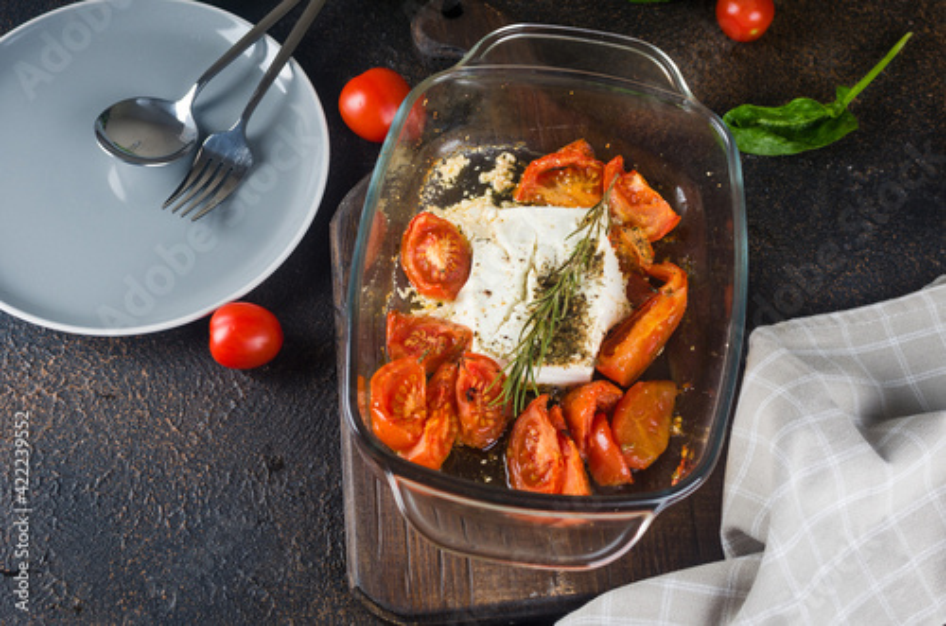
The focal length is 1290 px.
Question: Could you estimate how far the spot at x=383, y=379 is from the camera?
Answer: 0.692 meters

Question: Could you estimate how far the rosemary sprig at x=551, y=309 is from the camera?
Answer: 0.704 meters

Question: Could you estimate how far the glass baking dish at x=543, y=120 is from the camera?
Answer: 0.765 meters

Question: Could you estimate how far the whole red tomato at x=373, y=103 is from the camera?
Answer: 0.774 meters

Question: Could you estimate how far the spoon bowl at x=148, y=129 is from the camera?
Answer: 0.772 meters

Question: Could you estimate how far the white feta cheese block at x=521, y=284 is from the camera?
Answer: 0.720 meters

